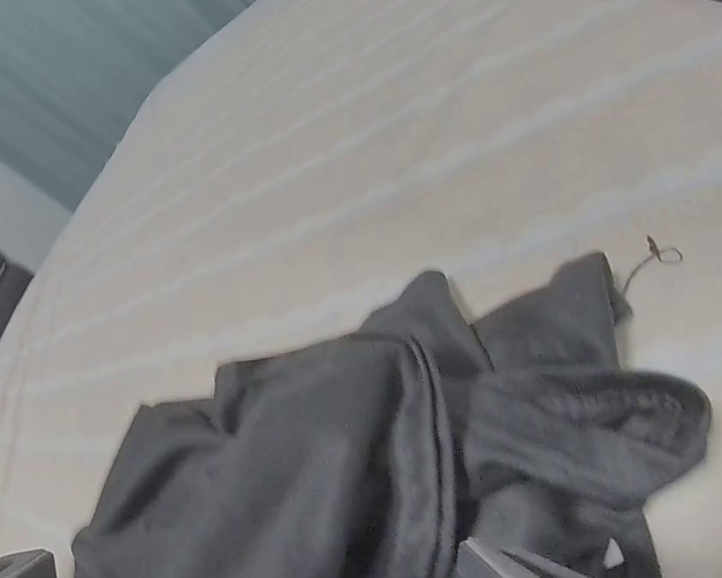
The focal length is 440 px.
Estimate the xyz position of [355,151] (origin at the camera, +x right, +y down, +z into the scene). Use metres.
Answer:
(-0.001, -0.099, 0.322)

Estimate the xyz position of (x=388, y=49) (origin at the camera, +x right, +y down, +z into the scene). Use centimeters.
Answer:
(3.3, -22.2, 39.9)

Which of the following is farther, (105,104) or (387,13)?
(105,104)

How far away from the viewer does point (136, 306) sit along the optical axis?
0.40 m

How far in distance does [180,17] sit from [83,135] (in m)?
0.84

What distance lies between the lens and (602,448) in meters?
0.12

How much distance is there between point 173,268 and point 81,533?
0.819 ft

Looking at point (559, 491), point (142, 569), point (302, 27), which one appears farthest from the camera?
point (302, 27)

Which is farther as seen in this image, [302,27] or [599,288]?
[302,27]

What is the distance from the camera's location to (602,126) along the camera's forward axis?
0.693 feet

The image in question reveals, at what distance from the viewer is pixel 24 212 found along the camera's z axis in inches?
77.84

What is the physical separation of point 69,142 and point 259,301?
216.1 centimetres

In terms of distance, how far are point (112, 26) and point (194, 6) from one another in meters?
0.35

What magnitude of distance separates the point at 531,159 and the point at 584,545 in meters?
0.18

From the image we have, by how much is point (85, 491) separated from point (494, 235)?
0.33 metres

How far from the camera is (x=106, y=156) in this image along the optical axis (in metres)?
1.90

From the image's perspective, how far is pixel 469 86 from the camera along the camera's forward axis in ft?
0.95

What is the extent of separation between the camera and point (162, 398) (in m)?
0.28

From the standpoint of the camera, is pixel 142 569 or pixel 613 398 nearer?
pixel 613 398

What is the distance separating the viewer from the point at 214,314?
306 millimetres

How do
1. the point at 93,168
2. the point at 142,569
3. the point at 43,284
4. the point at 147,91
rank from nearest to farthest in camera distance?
the point at 142,569, the point at 43,284, the point at 147,91, the point at 93,168

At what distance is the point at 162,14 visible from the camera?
1340 mm

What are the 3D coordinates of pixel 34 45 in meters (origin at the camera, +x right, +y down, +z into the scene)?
(-1.262, -1.055, 1.385)
